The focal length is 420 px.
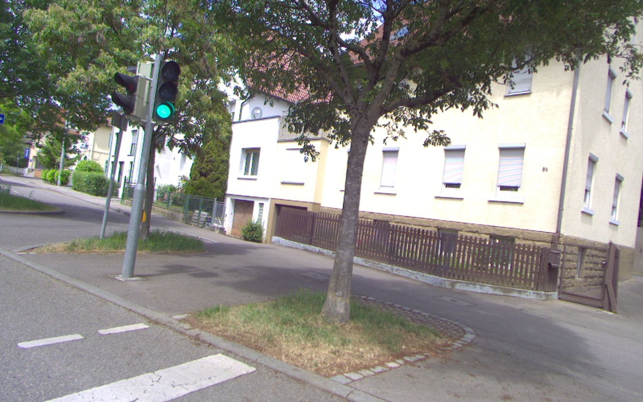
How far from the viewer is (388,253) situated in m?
11.8

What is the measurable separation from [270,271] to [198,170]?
15.4m

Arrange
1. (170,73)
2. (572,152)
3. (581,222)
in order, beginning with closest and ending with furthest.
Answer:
(170,73), (572,152), (581,222)

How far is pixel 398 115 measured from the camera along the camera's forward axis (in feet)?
21.3

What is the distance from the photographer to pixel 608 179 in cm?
1340

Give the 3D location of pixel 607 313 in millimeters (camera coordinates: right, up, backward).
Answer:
(6935, -2625, -9614)

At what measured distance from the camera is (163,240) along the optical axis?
10.6 m

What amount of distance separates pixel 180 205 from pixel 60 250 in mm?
19566

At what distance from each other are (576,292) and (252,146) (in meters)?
16.1

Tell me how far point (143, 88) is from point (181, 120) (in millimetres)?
5238

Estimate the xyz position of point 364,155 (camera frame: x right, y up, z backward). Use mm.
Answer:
(569, 585, -5527)

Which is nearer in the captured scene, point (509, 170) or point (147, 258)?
point (147, 258)

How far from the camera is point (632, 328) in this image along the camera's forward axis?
850cm

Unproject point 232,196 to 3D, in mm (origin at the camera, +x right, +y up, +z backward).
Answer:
(-4895, 252, -23355)

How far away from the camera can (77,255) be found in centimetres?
786

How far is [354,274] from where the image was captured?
5.45m

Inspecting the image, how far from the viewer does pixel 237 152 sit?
23.3 metres

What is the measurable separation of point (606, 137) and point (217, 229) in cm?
1562

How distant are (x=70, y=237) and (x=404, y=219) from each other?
33.3 ft

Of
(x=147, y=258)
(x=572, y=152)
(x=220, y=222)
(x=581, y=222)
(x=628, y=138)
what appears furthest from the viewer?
(x=220, y=222)

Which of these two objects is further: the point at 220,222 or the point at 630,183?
the point at 220,222

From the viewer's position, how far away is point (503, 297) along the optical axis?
998 cm
